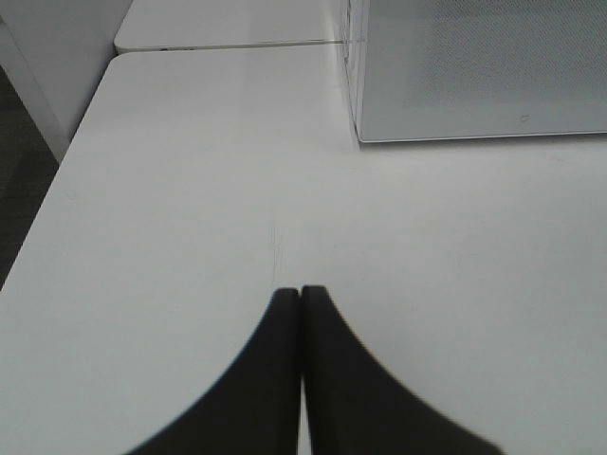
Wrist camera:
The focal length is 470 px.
**Q: distance between the surface at (x=156, y=338) and the surface at (x=581, y=239)?**
38.4 centimetres.

**the depth at the surface at (x=581, y=239)?**
43.0 centimetres.

**what is distance of the surface at (x=119, y=357) to the camera**
37.4 centimetres.

**Now find how far the surface at (x=384, y=249) is from the surface at (x=45, y=354).**
29.9 centimetres.

**Judging by depth only, is the surface at (x=461, y=434) nearer to the viewer than the surface at (x=45, y=354)? Yes or no?**
Yes.

